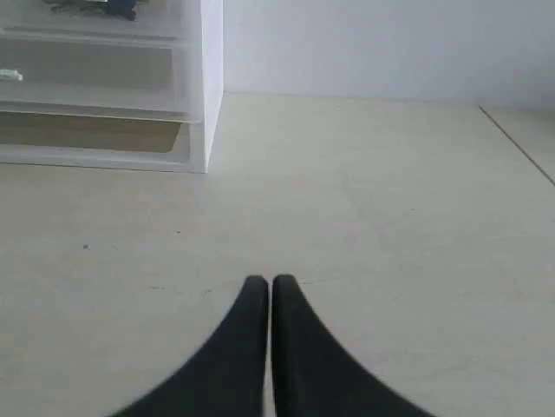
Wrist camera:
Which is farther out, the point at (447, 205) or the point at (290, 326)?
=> the point at (447, 205)
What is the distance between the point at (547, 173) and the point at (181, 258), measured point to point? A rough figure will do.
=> 45 cm
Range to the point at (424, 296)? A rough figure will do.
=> 35 cm
